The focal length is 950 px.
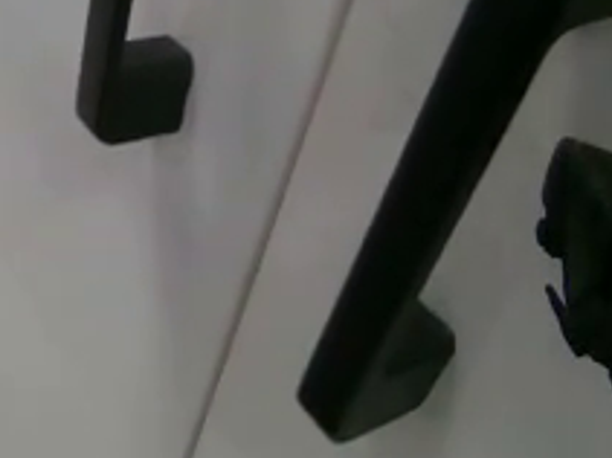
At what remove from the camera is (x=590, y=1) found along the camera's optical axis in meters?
0.108

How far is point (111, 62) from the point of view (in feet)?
0.569

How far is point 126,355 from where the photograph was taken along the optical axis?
0.239 metres

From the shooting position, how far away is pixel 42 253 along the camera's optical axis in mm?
262

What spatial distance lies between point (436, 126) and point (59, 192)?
0.485 ft

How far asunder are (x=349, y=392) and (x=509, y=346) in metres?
0.025

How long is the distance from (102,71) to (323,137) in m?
0.044

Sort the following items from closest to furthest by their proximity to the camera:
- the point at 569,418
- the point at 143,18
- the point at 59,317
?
the point at 569,418, the point at 143,18, the point at 59,317

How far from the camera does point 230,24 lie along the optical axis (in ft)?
0.580

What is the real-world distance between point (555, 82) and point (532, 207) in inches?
0.72

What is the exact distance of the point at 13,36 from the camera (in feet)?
0.777

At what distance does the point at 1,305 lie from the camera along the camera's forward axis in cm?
29.7

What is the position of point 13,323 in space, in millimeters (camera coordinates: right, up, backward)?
(-95, -31, -295)

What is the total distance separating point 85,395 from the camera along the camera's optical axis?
26.3 cm

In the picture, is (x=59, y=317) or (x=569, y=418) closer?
(x=569, y=418)

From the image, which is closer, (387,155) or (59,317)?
(387,155)

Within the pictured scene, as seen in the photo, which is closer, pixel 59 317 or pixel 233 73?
pixel 233 73

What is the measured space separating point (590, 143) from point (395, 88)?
33mm

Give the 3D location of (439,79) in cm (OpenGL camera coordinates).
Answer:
(1.5, 1.8, -11.8)

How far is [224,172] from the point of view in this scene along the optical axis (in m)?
0.189

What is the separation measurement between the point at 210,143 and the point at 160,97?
0.014 metres

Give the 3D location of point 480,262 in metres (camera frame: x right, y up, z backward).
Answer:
(0.025, -0.005, -0.150)

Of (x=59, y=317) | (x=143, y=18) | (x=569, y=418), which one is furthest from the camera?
(x=59, y=317)
